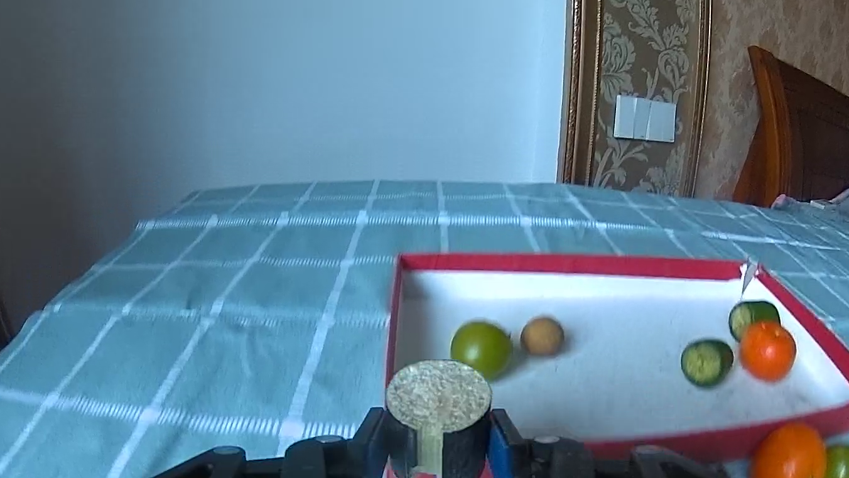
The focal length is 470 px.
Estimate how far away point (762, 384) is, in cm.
26.2
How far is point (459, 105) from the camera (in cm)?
82.3
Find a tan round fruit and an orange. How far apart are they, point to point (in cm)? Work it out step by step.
Tan round fruit: at (542, 336), depth ≈ 27.3 cm
Orange: at (765, 347), depth ≈ 25.4 cm
Gap in the image plane ≈ 15.5 cm
Depth gap = 27.3 - 25.4 = 1.9 cm
Total distance = √(gap in the image plane² + depth gap²) = √(15.5² + 1.9²) = 15.6 cm
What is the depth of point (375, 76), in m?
0.757
